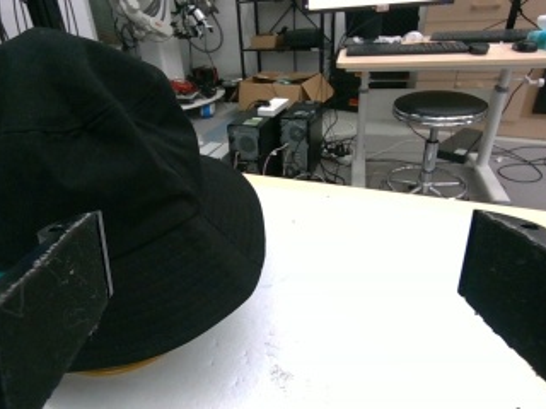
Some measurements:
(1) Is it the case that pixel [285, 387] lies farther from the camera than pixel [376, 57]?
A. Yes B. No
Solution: B. No
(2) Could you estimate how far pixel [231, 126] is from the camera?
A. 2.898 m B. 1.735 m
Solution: B. 1.735 m
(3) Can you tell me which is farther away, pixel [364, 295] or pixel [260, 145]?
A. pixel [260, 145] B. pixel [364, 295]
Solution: A. pixel [260, 145]
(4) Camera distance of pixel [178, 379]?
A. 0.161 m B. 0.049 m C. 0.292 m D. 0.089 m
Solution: C. 0.292 m
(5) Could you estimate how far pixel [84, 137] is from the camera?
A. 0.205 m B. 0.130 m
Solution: A. 0.205 m
